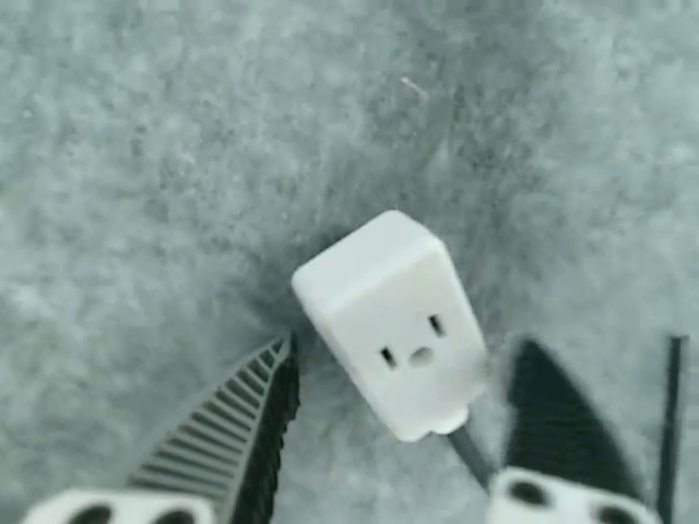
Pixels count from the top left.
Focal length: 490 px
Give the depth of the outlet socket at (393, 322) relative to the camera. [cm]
Maybe 10.7 cm.
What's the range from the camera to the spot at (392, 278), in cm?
It's about 10.3 cm away.
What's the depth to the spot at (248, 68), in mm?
It's roughly 108 mm from the lens.
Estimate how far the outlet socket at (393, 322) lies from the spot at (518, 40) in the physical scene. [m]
Roughly 0.080 m.
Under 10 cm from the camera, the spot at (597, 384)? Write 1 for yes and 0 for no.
0
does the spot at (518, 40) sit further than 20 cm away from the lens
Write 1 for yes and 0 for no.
0
